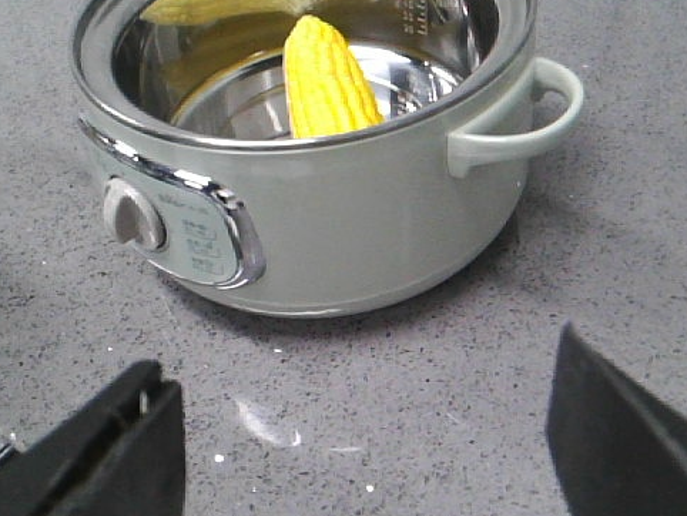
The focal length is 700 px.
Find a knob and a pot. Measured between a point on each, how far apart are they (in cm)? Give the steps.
Knob: pixel (131, 218), depth ≈ 33.1 cm
Pot: pixel (271, 223), depth ≈ 31.0 cm
Offset in the image plane ≈ 6.8 cm
Depth offset = 33.1 - 31.0 = 2.1 cm
Distance = √(offset in the image plane² + depth offset²) = √(6.8² + 2.1²) = 7.1 cm
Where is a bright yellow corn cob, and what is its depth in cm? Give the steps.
Position in the image: (331, 97)
Edges: (285, 80), (359, 68)
Apparent size = √((359 - 285)² + (80 - 68)²) = 75 px
Real size ≈ 4.3 cm
Depth = focal length · real size / apparent size = 700 · 4.3 / 75 = 40.1 cm
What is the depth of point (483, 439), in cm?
33.1
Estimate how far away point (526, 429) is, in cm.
33.3
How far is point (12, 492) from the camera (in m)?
0.076
